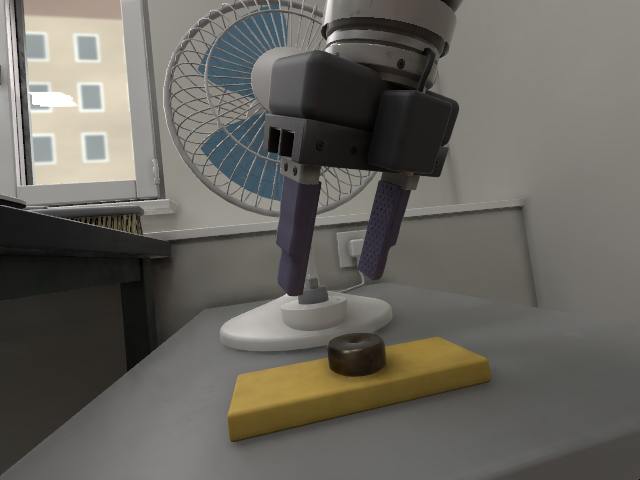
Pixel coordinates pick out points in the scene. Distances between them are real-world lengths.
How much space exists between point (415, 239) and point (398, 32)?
0.625 meters

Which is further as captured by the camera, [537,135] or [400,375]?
[537,135]

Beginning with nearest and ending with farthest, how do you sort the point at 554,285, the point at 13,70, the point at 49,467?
the point at 49,467 → the point at 554,285 → the point at 13,70

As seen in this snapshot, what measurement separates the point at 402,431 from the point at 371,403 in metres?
0.022

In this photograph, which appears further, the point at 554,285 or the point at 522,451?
the point at 554,285

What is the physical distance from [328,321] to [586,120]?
2.461 feet

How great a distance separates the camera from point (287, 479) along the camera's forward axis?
0.109 meters

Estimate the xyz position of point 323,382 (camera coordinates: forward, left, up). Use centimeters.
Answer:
(15.7, -0.2, -7.9)

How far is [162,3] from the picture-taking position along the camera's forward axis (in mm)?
879

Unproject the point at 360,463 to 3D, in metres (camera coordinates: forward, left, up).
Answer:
(0.113, -0.016, -0.090)

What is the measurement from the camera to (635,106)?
21.00 inches

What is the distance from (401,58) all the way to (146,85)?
106.7 cm

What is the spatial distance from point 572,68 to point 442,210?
0.406 metres

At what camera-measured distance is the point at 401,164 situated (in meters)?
0.136

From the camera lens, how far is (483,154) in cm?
89.5

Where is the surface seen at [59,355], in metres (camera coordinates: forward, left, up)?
(0.544, 0.503, -0.223)

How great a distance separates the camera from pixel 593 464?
0.110 meters

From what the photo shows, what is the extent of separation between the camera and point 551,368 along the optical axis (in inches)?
6.71

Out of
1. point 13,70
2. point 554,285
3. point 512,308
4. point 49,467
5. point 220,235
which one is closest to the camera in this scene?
point 49,467

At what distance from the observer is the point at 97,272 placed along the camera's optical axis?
1.240 feet

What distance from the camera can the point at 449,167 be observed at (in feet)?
3.408

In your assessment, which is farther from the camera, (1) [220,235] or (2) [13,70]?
(2) [13,70]

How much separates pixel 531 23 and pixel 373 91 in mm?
894
